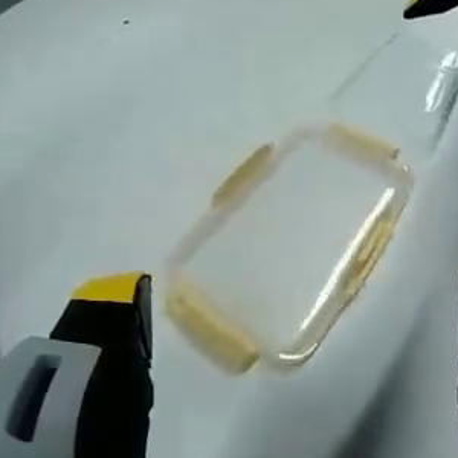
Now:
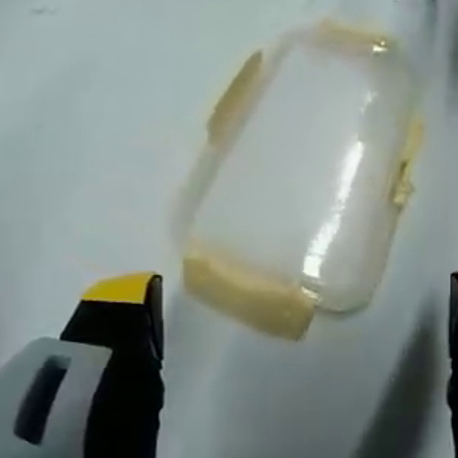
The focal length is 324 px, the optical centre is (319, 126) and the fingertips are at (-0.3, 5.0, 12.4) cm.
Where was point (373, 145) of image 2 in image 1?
[347, 243]
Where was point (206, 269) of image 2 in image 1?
[182, 301]
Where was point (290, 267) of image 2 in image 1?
[251, 320]
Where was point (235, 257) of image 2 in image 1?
[211, 299]
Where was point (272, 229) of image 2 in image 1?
[246, 288]
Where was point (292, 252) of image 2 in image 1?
[256, 309]
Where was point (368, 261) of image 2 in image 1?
[311, 333]
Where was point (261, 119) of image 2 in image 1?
[261, 201]
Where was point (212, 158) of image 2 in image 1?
[213, 221]
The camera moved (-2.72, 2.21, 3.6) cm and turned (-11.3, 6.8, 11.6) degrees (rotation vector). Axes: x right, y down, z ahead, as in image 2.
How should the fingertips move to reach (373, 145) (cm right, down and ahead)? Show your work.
Same point in image 1: (347, 243)
Lens distortion: small
Without the rotation = (347, 243) rotated by (11.3, -6.8, -11.6) degrees = (324, 171)
Disparity in x = 324 − 373 = -49 px
Pixels from centre = 324 − 319 = 5 px
Depth = (focal length × move right − pixels from centre × move ahead) ÷ disparity = (324 × (-2.72) − 5 × 3.6) ÷ (-49) = (-881.28 − 18) ÷ (-49) = -899.28 ÷ (-49) = 18.4 cm
Right of the camera = (x − centre x) × depth ÷ focal length = (373 − 319) × 18.4 ÷ 324 = 3.1 cm
Down from the camera = (y − centre y) × depth ÷ focal length = (145 − 126) × 18.4 ÷ 324 = 1.1 cm
Offset = (right, down, depth) − fingertips = (3.1, 1.1, 18.4) − (-0.3, 5.0, 12.4) = (3.4, -3.9, 6.0) cm
Between the fingers? no
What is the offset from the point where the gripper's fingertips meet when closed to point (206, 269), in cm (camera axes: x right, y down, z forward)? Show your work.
Same point in image 1: (182, 301)
Lens distortion: too large to triangulate
Depth ≈ 14.0 cm
Right of the camera ≈ -5.5 cm
Down from the camera ≈ 7.0 cm
Offset = (right, down, depth) − fingertips = (-5.5, 7.0, 14.0) − (-0.3, 5.0, 12.4) = (-5.2, 2.0, 1.6) cm
Between the fingers? no
